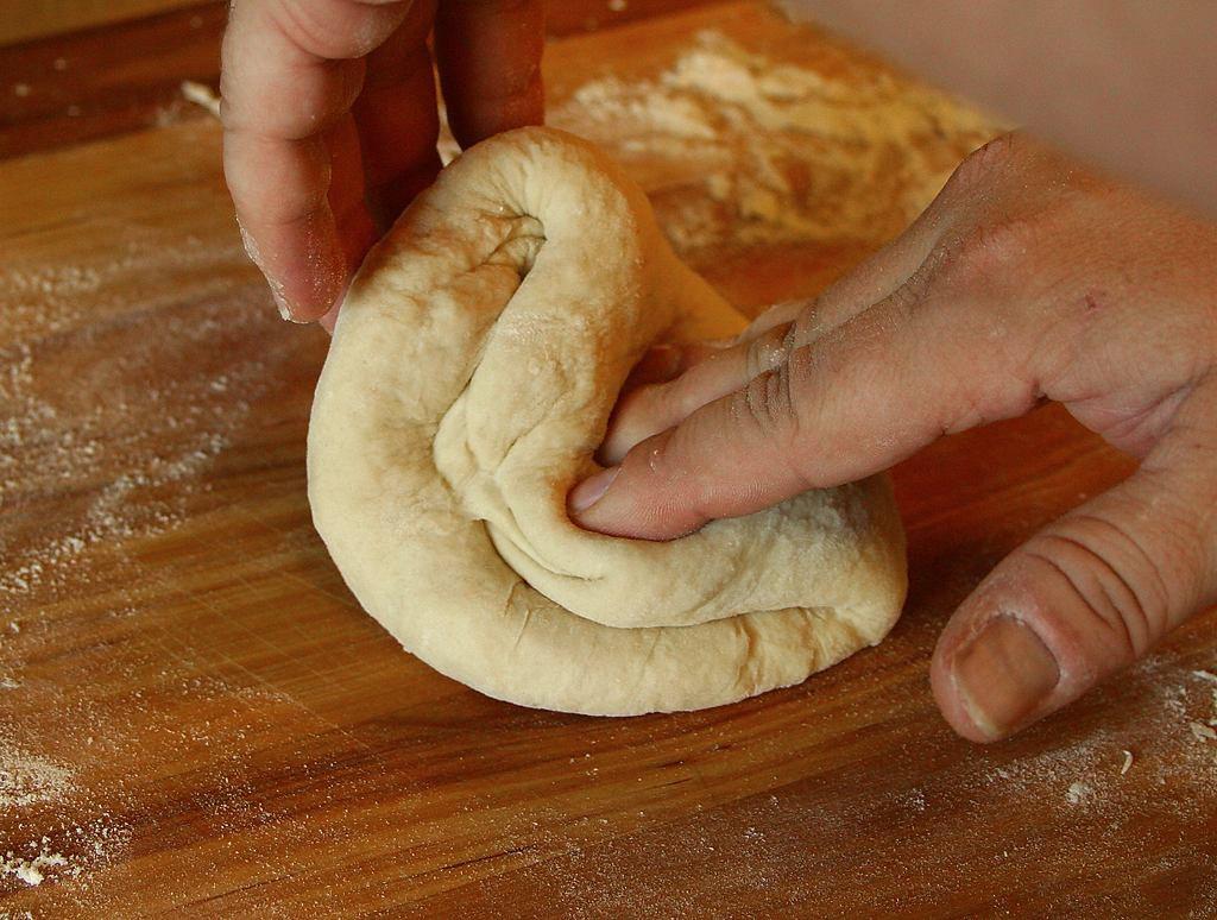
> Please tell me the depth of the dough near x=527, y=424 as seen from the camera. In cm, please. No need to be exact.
Depth: 36 cm.
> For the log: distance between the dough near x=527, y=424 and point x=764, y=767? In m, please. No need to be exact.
Looks like 0.08 m.
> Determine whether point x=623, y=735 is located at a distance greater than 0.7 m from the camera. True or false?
false
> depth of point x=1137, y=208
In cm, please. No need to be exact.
Roughly 31 cm from the viewpoint.
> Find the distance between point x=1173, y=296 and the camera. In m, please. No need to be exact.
Roughly 0.30 m from the viewpoint.
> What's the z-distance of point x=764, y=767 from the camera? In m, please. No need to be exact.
0.35 m, roughly.
